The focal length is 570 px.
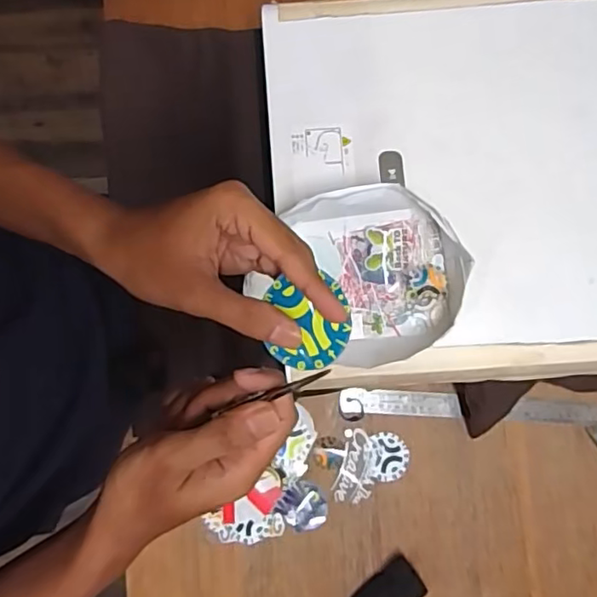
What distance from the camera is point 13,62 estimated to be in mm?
1505

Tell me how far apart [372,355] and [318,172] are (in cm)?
18.8

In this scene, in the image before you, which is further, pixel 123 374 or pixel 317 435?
pixel 317 435

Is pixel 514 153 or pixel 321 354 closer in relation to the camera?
pixel 321 354

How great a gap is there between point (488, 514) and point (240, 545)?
301 mm

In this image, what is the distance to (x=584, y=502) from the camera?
750 millimetres

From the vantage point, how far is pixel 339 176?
0.57 m

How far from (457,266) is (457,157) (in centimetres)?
14.4

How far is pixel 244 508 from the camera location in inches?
28.58

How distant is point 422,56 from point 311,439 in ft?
1.53

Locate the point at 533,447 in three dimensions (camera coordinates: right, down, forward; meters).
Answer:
(0.284, 0.174, 0.748)

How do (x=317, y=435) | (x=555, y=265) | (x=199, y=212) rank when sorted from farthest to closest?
1. (x=317, y=435)
2. (x=555, y=265)
3. (x=199, y=212)

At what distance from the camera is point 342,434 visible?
29.16 inches

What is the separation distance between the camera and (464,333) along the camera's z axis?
1.908 ft

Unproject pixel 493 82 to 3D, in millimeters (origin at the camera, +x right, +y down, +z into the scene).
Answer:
(207, -233, 596)

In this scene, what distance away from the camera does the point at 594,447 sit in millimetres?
751

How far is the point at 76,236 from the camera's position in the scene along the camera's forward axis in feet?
1.07

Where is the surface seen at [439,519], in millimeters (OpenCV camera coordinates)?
(167, 257, 745)

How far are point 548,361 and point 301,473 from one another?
0.32 metres

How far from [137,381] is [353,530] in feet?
1.15

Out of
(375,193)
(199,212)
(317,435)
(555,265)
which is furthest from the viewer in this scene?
(317,435)

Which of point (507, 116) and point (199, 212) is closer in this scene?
point (199, 212)

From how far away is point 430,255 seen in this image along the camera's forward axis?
1.850 ft
